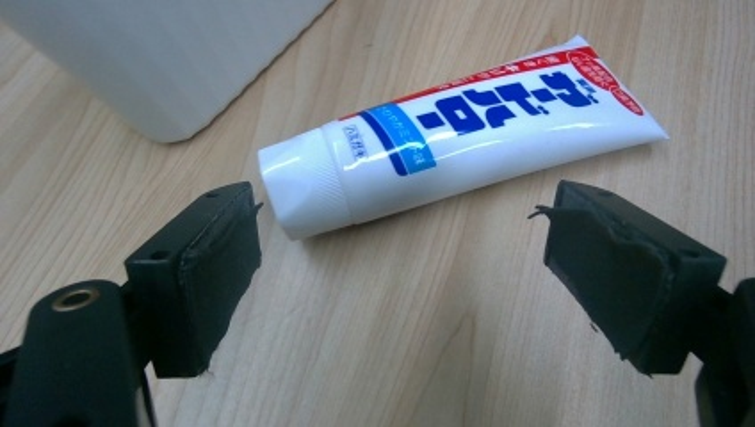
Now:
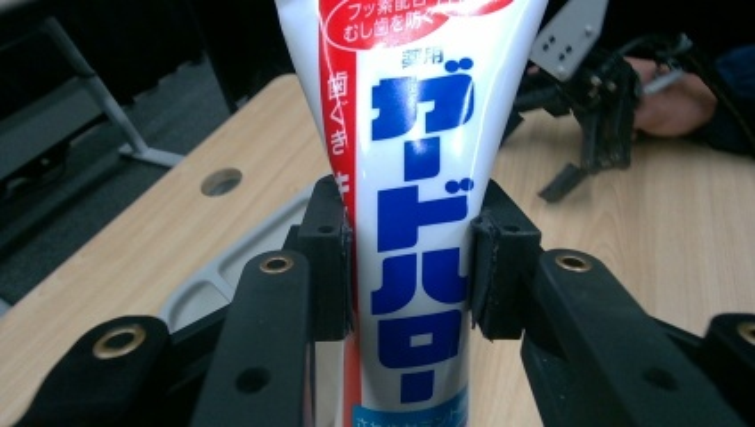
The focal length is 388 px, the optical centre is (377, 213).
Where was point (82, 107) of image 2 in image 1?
out of view
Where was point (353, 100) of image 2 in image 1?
moved
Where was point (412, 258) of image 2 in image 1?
moved
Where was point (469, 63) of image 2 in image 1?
moved
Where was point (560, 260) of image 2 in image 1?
on the gripper
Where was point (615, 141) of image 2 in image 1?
out of view
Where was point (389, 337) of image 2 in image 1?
moved
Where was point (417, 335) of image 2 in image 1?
moved
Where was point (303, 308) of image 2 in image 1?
on the gripper
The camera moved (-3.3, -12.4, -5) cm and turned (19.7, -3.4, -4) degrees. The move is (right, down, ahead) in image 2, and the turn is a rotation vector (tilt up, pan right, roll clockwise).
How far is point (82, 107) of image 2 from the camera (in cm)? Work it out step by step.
Match in image 1: out of view, so can't triangulate
Depth by eye: about 147.1 cm
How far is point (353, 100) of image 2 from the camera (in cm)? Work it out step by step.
Match in image 1: it moved, so can't triangulate
Depth by eye: about 8.2 cm
